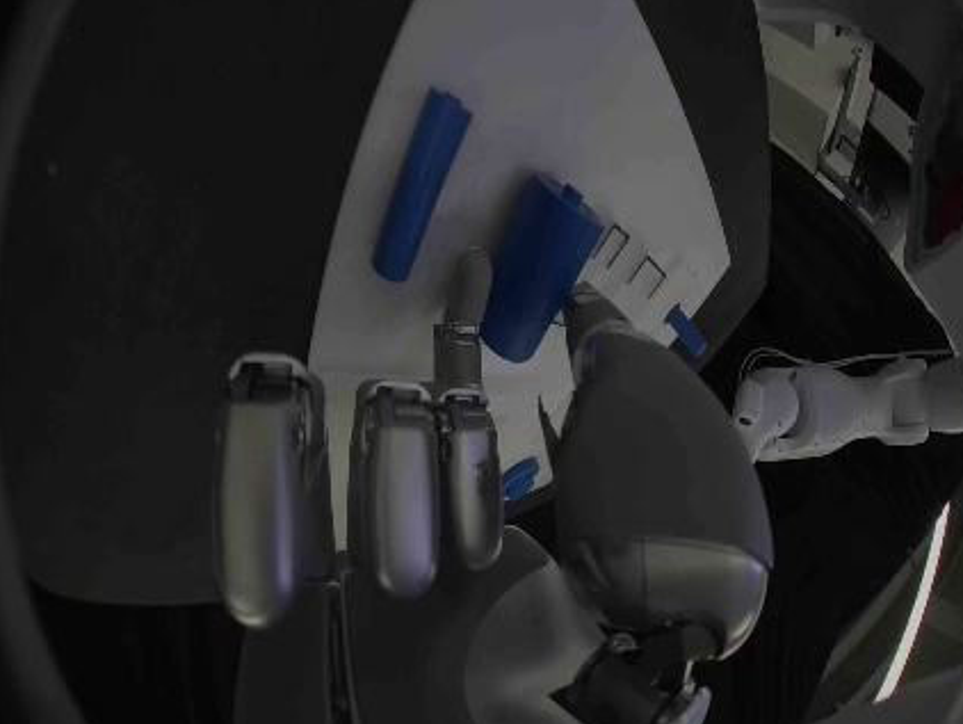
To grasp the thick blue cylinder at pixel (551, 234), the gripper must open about 3.1 cm.
